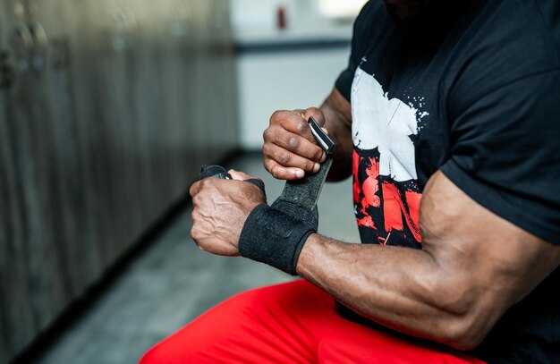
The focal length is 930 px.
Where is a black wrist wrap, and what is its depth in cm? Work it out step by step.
Position in the image: (284, 224)
Opposite edges: (257, 260), (331, 157)
Size in the image = √((331 − 257)² + (260 − 157)²) = 127 px
Physical size ≈ 17.0 cm
Depth = focal length × physical size ÷ size in the image = 930 × 17.0 ÷ 127 = 124.5 cm
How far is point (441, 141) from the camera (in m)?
1.207
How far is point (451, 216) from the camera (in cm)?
114.7
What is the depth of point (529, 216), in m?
1.105
